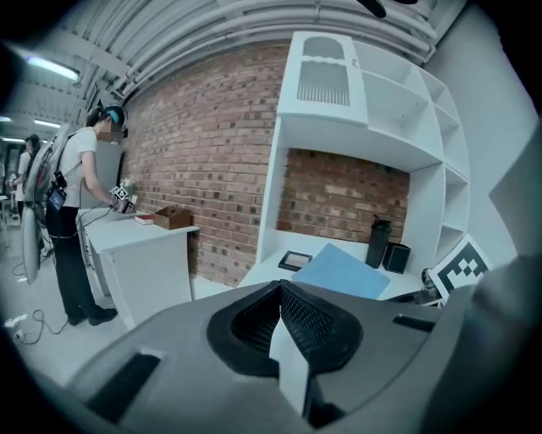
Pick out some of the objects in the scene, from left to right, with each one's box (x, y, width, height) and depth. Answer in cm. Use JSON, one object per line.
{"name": "brown cardboard box", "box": [153, 206, 38, 24], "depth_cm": 60.2}
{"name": "black water bottle", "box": [365, 215, 25, 54], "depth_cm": 44.0}

